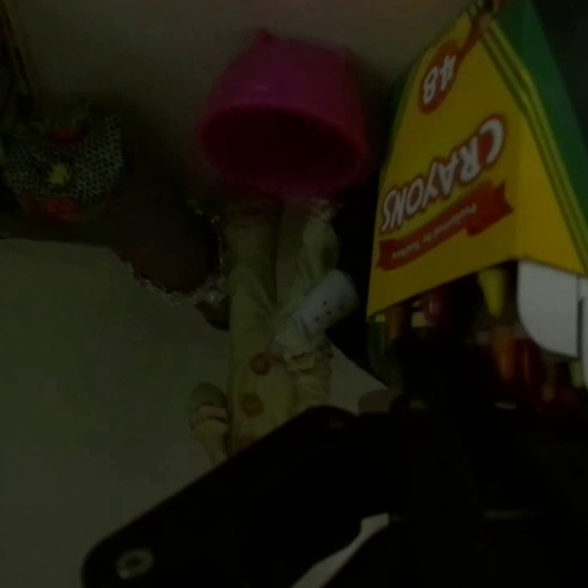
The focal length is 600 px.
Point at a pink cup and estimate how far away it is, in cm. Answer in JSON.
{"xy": [283, 145], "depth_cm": 21.9}
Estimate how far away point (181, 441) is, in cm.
46.7
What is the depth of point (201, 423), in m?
0.27
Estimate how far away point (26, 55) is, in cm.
21.6
